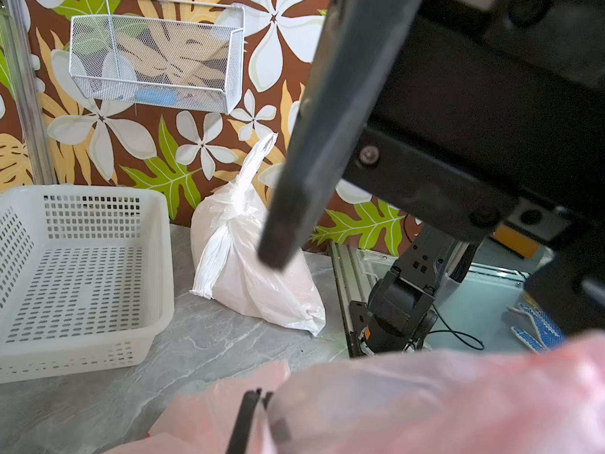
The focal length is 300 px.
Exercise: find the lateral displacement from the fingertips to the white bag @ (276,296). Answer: 3.0 cm right.
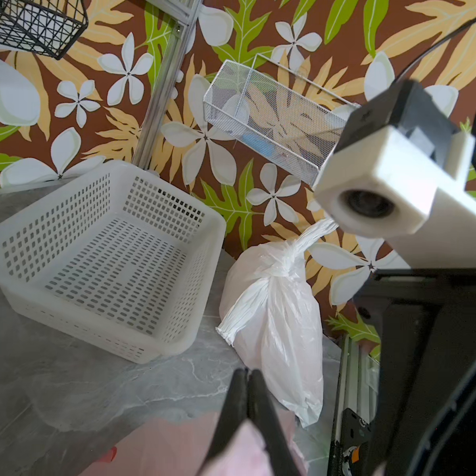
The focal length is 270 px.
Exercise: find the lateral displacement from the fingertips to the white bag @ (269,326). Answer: 4.0 cm right.
